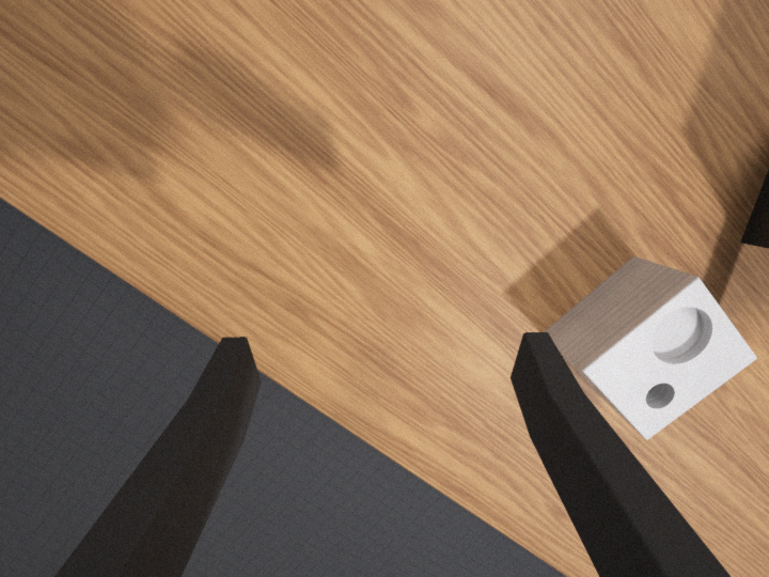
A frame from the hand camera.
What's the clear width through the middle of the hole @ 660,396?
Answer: approximately 16mm
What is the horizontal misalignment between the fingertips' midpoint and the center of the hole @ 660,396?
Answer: approximately 162mm
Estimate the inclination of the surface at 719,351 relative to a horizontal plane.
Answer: approximately 0 degrees
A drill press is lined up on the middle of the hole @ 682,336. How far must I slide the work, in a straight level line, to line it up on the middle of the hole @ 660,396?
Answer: approximately 35mm
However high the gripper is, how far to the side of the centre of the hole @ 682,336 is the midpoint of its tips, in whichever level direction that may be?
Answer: approximately 157mm
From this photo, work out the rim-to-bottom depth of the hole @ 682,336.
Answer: approximately 6mm
